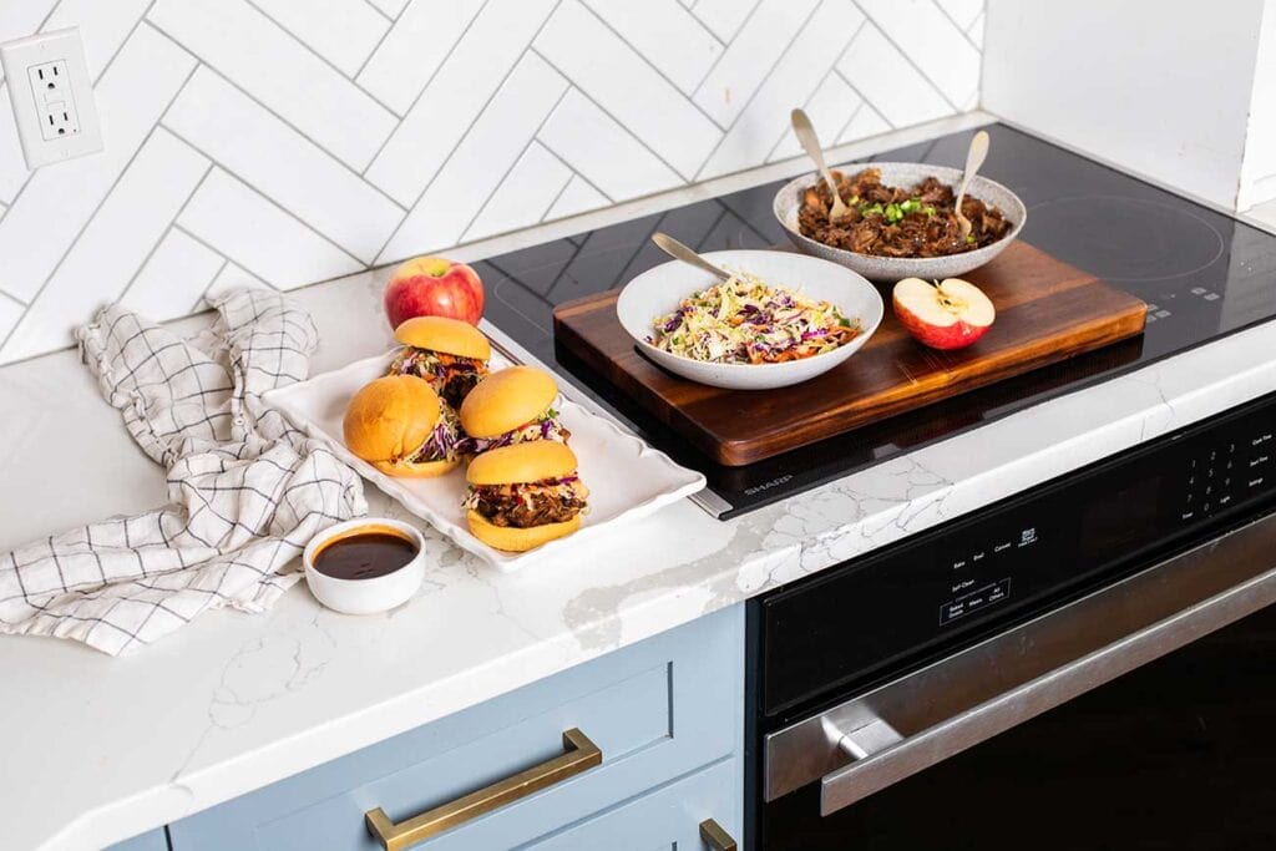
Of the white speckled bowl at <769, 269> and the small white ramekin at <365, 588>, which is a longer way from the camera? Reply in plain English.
Between the small white ramekin at <365, 588> and the white speckled bowl at <769, 269>, the one that lies farther from the camera is the white speckled bowl.
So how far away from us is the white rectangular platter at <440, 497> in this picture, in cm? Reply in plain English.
The distance between the lens and the white rectangular platter at <440, 497> is 180 cm.
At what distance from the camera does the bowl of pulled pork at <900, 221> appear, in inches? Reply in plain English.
The estimated depth of the bowl of pulled pork at <900, 221> from the camera is 81 in.
